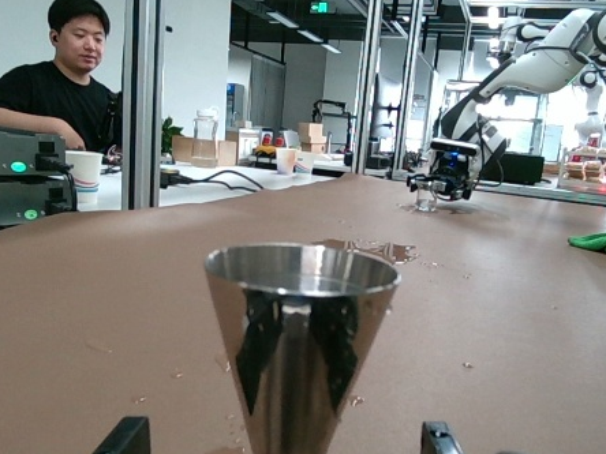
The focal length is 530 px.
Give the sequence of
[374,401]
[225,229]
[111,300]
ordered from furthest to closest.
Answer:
[225,229], [111,300], [374,401]

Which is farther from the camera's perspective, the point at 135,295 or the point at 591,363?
the point at 135,295

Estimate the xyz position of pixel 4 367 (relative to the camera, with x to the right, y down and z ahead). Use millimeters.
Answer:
(-172, 81, 305)

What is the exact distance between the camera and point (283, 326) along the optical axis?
10.8 centimetres

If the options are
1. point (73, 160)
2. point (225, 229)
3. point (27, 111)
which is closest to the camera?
point (225, 229)

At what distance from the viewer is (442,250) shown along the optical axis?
743 millimetres

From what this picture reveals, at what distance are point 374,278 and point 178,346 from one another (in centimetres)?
24.8

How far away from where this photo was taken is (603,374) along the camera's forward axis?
36.1cm

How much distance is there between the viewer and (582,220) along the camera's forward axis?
4.015ft

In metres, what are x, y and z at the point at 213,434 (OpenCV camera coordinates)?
(-0.044, 0.101, 0.255)

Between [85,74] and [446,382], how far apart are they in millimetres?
1713

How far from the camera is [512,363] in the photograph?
1.205 feet

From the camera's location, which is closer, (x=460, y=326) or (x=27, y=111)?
(x=460, y=326)

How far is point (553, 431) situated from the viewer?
281mm

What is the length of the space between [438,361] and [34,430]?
0.818 ft

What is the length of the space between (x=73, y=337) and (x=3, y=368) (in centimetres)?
5.4

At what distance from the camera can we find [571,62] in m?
1.106

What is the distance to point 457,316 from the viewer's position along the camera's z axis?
461 mm

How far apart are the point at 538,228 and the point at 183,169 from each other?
110.1cm

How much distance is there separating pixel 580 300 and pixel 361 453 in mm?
400

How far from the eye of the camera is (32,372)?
11.80 inches

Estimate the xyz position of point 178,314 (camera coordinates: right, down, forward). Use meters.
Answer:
(-0.097, 0.068, 0.411)

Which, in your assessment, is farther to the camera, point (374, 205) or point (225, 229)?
point (374, 205)
